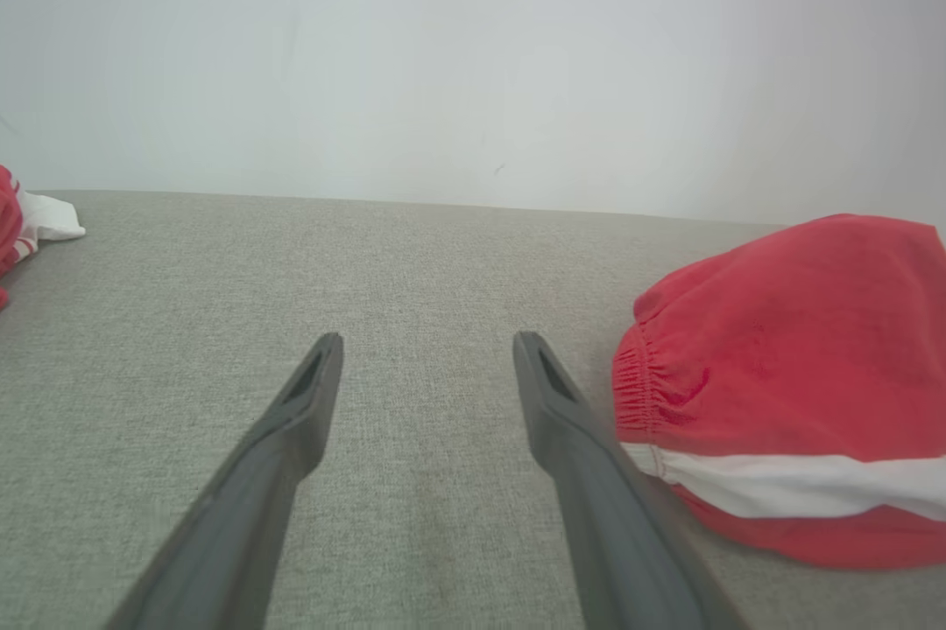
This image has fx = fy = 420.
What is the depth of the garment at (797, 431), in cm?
17.3
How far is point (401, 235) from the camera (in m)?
0.338
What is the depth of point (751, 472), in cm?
15.0
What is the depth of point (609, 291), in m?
0.301
